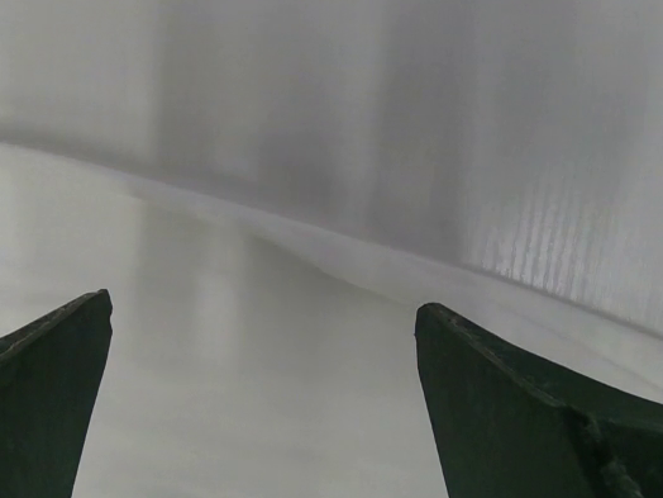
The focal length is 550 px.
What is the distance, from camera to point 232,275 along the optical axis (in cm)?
18.3

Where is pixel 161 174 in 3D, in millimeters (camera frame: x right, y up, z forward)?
(-57, 25, 177)

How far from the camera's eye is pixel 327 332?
184 mm

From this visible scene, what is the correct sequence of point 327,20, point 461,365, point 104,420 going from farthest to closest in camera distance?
point 104,420
point 327,20
point 461,365

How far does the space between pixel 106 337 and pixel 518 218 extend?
12.5 centimetres

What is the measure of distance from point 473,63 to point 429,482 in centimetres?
13.7

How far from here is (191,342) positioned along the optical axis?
18.9 cm

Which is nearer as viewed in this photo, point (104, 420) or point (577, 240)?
point (577, 240)

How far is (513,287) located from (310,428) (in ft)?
0.272

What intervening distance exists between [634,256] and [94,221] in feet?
0.566

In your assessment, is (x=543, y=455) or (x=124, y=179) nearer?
(x=543, y=455)

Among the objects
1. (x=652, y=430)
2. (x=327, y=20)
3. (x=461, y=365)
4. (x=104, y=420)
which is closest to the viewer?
(x=652, y=430)

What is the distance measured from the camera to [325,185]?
0.572 feet

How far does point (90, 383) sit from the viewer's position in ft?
0.423

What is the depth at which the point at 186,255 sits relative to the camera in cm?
18.3

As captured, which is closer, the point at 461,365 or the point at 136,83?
the point at 461,365

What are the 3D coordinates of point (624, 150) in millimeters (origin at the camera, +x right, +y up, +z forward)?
(83, 28, 166)

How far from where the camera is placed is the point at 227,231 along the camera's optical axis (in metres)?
0.180

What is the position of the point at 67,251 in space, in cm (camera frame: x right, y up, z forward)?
(-9.4, -0.1, 18.6)

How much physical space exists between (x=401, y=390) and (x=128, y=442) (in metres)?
0.104

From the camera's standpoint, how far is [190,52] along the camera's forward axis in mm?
169

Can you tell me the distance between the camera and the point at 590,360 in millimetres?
179

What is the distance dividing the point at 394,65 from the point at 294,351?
0.097 meters
